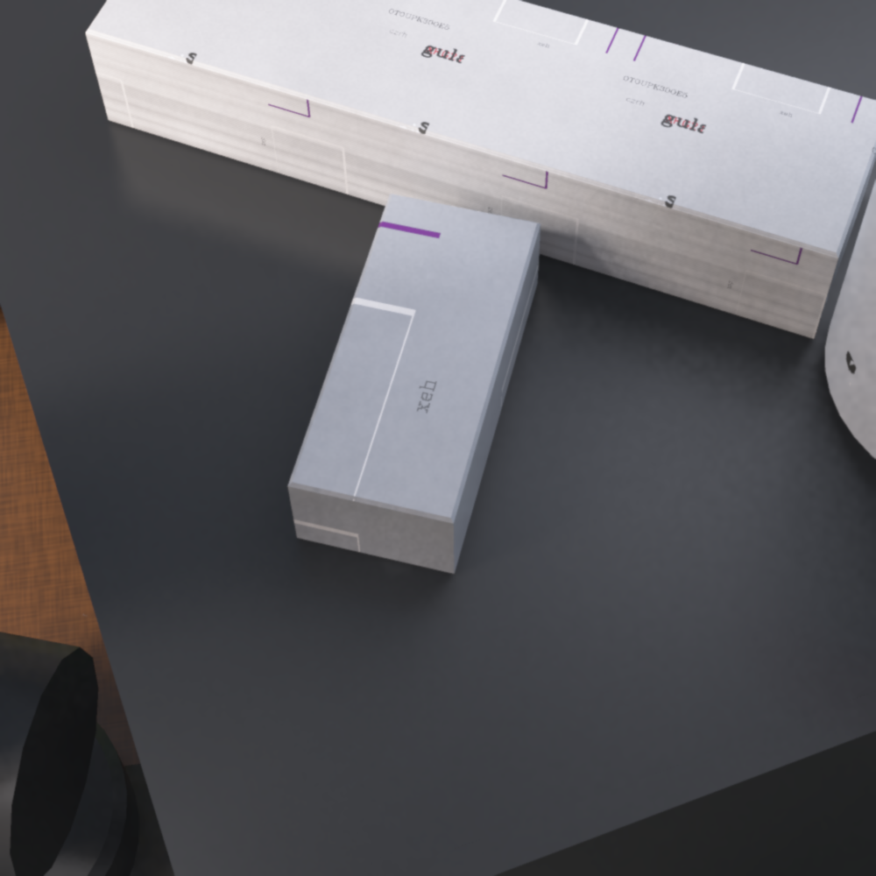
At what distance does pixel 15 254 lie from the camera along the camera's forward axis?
44.6 cm

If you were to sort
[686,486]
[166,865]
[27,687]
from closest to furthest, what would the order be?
[686,486] → [27,687] → [166,865]

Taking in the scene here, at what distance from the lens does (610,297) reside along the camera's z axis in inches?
17.21

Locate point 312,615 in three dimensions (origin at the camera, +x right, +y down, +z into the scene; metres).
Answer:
(-0.028, 0.040, 0.394)

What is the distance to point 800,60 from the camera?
0.48 metres

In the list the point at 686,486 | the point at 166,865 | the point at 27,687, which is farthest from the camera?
the point at 166,865

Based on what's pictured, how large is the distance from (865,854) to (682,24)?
0.23m

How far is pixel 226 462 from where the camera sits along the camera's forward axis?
414mm

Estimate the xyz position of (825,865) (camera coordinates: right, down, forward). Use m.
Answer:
(0.104, 0.114, 0.471)

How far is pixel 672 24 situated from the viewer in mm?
483

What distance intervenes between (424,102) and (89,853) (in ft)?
0.98

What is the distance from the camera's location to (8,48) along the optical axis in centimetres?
48.2

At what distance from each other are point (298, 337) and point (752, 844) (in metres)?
0.16

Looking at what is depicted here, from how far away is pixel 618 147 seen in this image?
417 mm

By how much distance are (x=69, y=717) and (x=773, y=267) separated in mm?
267

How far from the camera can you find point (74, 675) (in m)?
0.54

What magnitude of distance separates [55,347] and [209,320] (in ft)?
0.12

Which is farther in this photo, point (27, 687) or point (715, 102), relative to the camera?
point (27, 687)

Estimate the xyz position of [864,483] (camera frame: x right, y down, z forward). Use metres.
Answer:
(0.099, 0.010, 0.409)

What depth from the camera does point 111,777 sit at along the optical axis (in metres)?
0.61

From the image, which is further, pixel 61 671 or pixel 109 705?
pixel 109 705

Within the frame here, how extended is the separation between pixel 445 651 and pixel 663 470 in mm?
68

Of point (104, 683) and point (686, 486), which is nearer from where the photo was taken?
point (686, 486)
